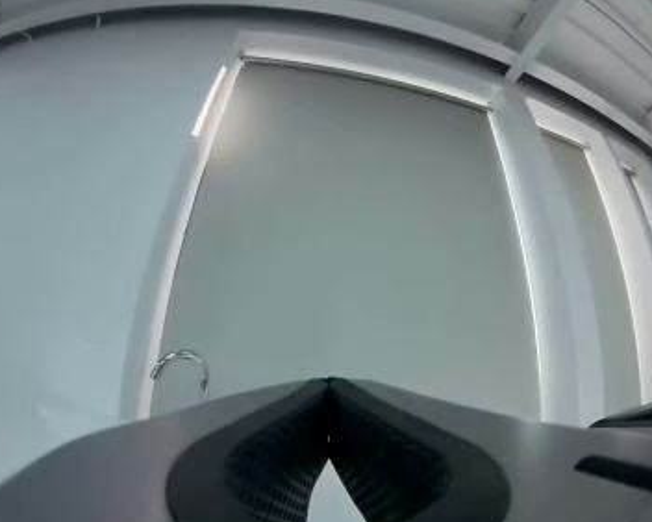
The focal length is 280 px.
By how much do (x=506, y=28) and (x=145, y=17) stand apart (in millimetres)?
2214

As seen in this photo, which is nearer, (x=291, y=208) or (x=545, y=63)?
(x=291, y=208)

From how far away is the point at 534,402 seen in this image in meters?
0.940

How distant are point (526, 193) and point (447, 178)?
44.7 centimetres

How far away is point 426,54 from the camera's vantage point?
4.344 feet

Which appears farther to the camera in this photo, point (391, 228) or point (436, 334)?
point (391, 228)

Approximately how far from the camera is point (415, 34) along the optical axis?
138.8cm

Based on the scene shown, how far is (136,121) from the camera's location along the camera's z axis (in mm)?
902

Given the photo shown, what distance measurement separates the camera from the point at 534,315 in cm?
106.6

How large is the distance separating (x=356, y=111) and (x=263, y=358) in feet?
3.908

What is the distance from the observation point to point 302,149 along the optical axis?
115.5 cm

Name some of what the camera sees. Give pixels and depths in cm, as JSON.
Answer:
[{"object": "curved faucet", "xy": [180, 356], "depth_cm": 58.5}]

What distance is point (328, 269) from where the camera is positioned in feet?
3.271

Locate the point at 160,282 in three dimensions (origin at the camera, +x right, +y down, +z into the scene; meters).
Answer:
(-0.543, 0.073, 0.838)

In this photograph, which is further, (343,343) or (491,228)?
(491,228)

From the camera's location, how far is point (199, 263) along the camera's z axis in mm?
935

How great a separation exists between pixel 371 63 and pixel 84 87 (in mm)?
1486

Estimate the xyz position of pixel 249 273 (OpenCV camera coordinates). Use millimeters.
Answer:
(-267, 43, 951)
